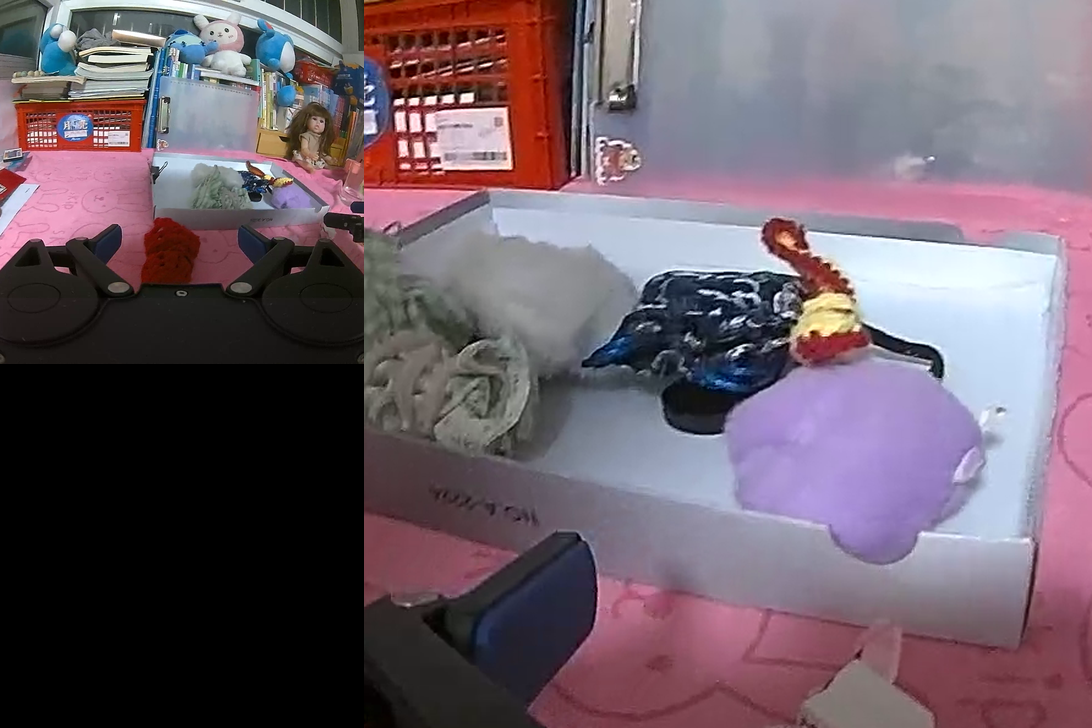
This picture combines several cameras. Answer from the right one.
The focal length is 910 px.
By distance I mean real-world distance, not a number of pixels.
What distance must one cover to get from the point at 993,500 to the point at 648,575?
0.346 feet

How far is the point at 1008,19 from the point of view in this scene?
498 millimetres

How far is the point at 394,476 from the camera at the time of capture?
26.0cm

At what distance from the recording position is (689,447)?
302mm

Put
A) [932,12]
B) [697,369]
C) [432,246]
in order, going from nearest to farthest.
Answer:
[697,369]
[432,246]
[932,12]

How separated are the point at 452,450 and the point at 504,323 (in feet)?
0.220

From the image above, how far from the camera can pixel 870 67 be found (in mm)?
531

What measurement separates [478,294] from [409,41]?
38.3 cm

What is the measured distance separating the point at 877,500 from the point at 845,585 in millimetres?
25

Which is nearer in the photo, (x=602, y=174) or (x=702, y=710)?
(x=702, y=710)

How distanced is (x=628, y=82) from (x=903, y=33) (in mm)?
173

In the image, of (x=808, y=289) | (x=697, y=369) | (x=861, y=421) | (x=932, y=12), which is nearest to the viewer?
(x=861, y=421)

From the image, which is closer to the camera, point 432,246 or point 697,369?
point 697,369

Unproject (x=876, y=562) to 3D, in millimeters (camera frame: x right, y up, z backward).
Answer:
(34, -47, -208)

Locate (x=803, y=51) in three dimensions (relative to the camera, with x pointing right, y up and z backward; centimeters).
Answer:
(4.3, 19.2, -53.6)

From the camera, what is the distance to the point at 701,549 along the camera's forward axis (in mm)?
227

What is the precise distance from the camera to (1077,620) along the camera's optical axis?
0.219m

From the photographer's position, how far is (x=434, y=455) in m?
0.248

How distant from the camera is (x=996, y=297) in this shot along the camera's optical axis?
39.2 centimetres

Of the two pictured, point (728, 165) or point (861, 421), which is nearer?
point (861, 421)

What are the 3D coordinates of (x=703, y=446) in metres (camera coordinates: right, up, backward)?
(-0.008, -0.027, -0.301)

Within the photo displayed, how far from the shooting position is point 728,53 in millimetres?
544

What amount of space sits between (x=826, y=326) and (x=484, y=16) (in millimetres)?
415
